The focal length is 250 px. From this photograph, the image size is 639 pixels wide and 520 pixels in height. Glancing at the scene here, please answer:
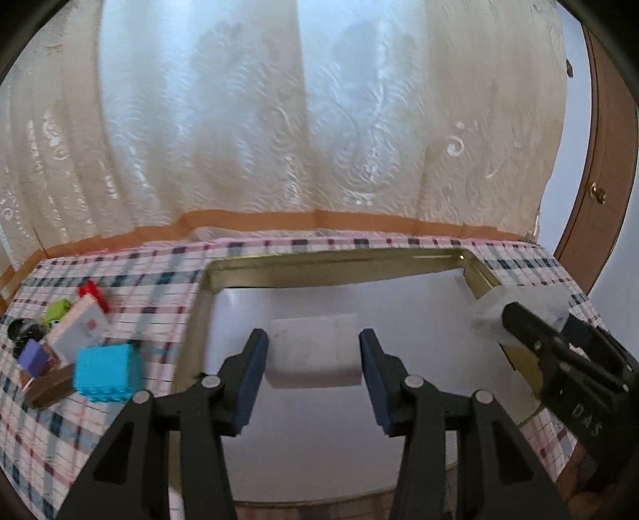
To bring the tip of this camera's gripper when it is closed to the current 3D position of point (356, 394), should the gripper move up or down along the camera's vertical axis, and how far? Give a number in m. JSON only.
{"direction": "down", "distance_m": 0.057}

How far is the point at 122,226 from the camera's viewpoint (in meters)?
0.293

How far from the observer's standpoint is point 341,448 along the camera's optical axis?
0.441 feet

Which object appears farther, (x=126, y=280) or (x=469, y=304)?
(x=126, y=280)

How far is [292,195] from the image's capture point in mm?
308

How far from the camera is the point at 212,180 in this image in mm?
296

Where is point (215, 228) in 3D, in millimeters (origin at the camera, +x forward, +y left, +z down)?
(343, 146, -68)

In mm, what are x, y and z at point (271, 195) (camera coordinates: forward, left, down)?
(307, 54, -103)

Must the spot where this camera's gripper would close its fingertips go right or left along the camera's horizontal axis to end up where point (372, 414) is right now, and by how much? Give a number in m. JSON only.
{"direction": "right", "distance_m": 0.044}

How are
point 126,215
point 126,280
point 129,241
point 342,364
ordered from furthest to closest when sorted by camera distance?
point 129,241
point 126,215
point 126,280
point 342,364

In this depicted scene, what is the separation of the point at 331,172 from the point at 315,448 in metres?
0.300

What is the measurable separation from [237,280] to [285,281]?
1.87 inches

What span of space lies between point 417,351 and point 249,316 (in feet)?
0.514

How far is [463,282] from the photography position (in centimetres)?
25.5

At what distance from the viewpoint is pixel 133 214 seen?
285mm

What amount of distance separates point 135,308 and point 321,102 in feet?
1.063

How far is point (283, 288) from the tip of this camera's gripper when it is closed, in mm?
121

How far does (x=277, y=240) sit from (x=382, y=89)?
23.7 cm

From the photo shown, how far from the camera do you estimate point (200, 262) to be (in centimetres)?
29.2

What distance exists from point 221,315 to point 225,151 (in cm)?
20.0

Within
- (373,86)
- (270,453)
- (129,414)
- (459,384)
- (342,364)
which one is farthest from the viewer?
(373,86)

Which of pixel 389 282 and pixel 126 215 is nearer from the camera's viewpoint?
pixel 389 282

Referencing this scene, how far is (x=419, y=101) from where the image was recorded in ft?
0.716

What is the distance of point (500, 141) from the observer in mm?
241

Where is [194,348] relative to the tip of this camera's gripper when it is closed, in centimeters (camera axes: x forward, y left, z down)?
(3.3, 9.0, 2.2)

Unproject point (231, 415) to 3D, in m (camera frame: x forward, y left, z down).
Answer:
(0.067, 0.026, 0.046)

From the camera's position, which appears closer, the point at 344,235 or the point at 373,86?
the point at 373,86
